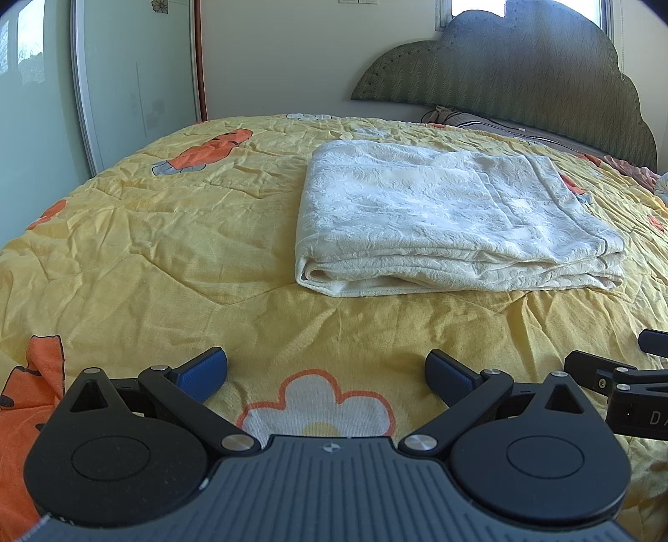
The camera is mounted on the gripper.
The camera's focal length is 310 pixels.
how far is the surface at (322,136) from the surface at (150,183) in real life 29.9 centimeters.
how far is the surface at (492,88) from the surface at (364,291) in real life 152.1 centimeters.
how far is the surface at (450,310) from the surface at (191,322) in real life 15.2 centimeters.
Which object has the greater depth, the surface at (150,183) or the surface at (450,310)? The surface at (150,183).
How far away does the surface at (522,337) sit from the point where this was shot? 15.8 centimeters.
